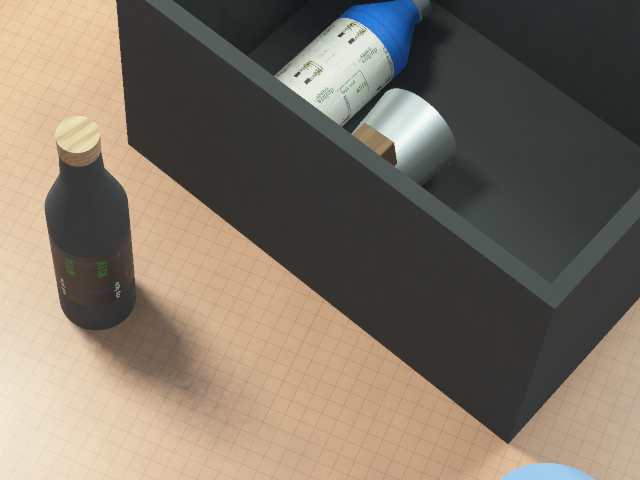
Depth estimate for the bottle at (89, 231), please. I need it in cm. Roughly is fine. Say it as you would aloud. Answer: one hundred twenty-six centimetres
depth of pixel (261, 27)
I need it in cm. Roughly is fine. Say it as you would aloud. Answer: one hundred fifty-one centimetres
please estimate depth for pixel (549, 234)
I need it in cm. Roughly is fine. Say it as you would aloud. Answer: one hundred forty-five centimetres
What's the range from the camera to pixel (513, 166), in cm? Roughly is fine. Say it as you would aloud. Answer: one hundred forty-eight centimetres
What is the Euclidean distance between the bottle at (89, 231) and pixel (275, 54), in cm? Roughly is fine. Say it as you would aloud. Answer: thirty-three centimetres
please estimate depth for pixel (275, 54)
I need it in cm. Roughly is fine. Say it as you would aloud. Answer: one hundred fifty-two centimetres
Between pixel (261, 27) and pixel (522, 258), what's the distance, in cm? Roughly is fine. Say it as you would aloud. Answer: thirty centimetres
